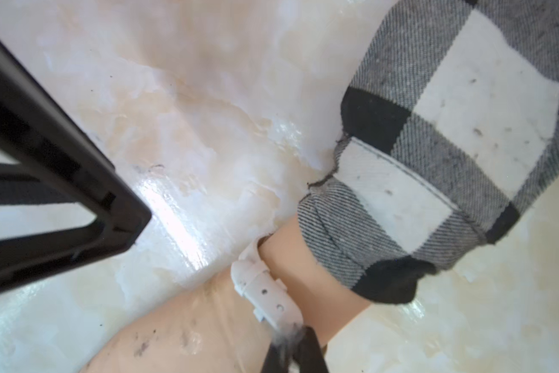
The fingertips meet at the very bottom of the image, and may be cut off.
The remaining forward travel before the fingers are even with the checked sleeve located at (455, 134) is 0.024 meters.
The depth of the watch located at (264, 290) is 0.099 meters.
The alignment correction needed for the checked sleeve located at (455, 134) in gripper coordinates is 0.051 meters right and 0.062 meters up.
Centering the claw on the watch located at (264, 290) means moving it 0.008 meters left and 0.014 meters up.
